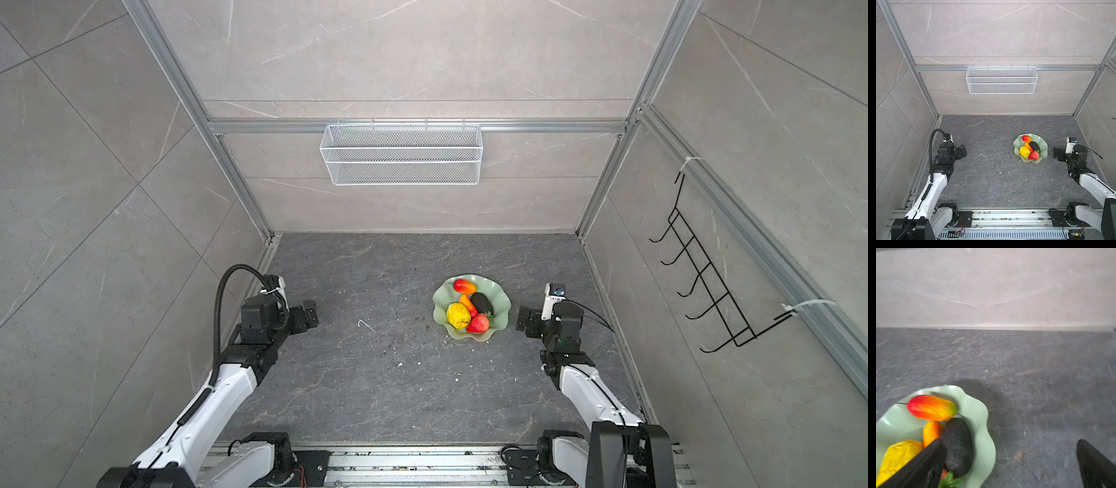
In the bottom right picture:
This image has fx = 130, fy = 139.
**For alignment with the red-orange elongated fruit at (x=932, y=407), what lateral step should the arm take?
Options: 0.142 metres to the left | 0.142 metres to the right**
0.142 metres to the left

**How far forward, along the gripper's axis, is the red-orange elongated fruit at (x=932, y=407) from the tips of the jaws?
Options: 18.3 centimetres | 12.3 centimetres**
12.3 centimetres

